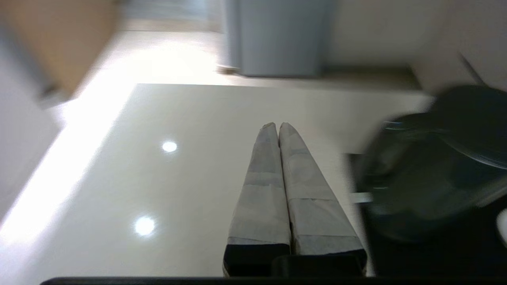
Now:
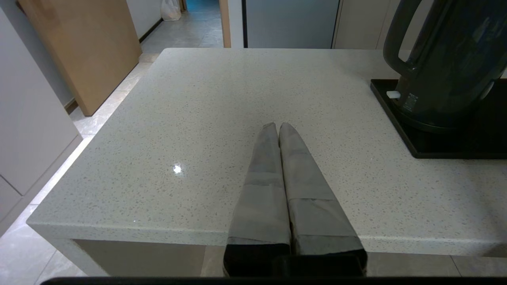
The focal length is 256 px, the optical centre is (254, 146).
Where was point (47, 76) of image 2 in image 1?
[9, 61]
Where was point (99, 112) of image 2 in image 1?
[75, 95]
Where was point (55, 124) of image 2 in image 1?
[26, 119]
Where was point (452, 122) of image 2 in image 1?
[420, 235]
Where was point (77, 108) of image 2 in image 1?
[50, 91]
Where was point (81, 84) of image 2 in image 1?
[51, 68]
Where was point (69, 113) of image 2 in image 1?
[41, 101]
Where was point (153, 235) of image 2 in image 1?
out of view
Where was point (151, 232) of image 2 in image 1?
out of view
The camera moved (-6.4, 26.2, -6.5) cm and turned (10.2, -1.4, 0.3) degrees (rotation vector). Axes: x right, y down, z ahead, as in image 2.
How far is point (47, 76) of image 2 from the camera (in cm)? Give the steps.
Match in image 1: (9, 61)
Lens distortion: small
With the camera's turn undone = (9, 61) rotated by (-10.2, 1.4, -0.3) degrees = (30, 112)
Disparity in y = 112 - 76 = 36 px
Pixels from centre = 112 - 146 = -34 px
Depth = (focal length * move down - pixels from centre * move ahead) / disparity = (256 * 26.2 - (-34) * (-6.5)) / 36 = (6707.2 - 221) / 36 = 6486.2 / 36 = 180.2 cm
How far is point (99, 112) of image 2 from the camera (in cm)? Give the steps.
Match in image 1: (75, 95)
Lens distortion: small
With the camera's turn undone = (75, 95) rotated by (-10.2, 1.4, -0.3) degrees = (87, 143)
Disparity in y = 143 - 112 = 31 px
Pixels from centre = 143 - 146 = -3 px
Depth = (focal length * move down - pixels from centre * move ahead) / disparity = (256 * 26.2 - (-3) * (-6.5)) / 31 = (6707.2 - 19.5) / 31 = 6687.7 / 31 = 215.7 cm
